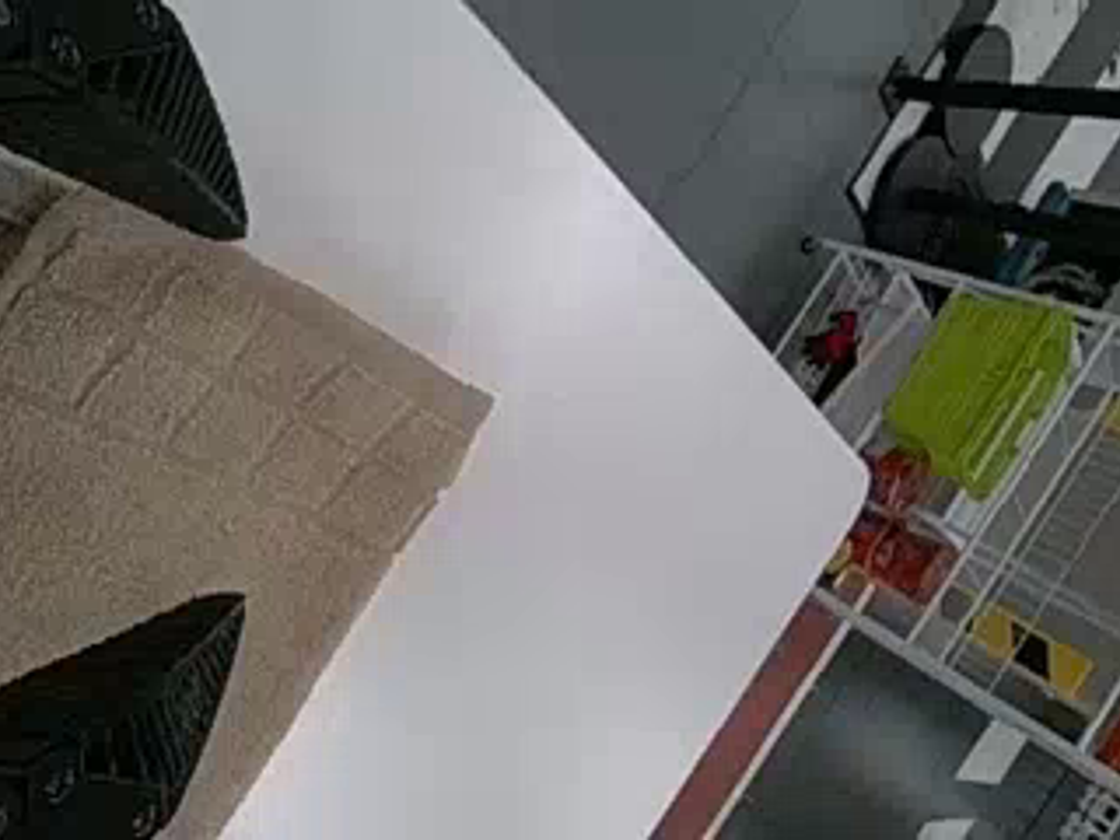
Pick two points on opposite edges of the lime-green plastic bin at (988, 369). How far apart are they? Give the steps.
Real size: about 34.7 cm
Edge pixels: (932, 468), (1026, 305)
Size in pixels = sqrt((1026 - 932)^2 + (468 - 305)^2) = 188 px
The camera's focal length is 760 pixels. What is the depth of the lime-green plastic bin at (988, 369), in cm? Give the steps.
Distance from the camera = focal length * real size / size in pixels = 760 * 34.7 / 188 = 140.3 cm
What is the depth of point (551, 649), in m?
0.404
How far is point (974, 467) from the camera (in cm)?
141.7
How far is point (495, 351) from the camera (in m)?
0.300
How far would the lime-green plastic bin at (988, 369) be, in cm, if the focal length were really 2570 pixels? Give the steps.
Distance from the camera = focal length * real size / size in pixels = 2570 * 34.7 / 188 = 474.4 cm
